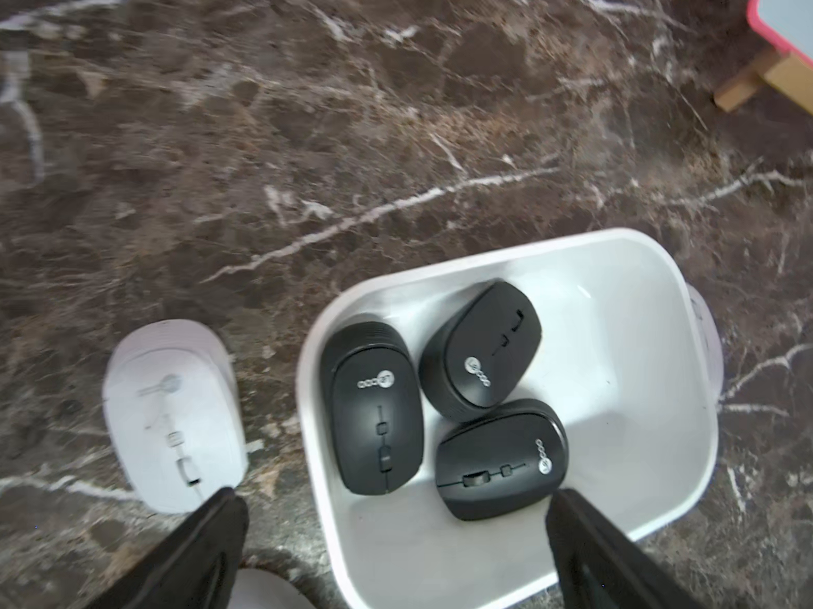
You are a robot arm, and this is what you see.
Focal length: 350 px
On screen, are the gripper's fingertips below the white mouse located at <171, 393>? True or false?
true
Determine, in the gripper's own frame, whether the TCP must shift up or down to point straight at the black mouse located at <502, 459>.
down
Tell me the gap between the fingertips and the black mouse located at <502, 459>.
13.9 cm
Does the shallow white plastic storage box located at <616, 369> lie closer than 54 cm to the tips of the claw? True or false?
true
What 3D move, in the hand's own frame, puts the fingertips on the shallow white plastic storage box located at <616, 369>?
right by 17.0 cm, down by 7.3 cm, forward by 15.8 cm
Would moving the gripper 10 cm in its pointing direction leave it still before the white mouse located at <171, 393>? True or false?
false
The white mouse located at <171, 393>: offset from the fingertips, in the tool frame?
left by 11.4 cm, down by 2.7 cm, forward by 7.6 cm
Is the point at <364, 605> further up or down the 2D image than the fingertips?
down
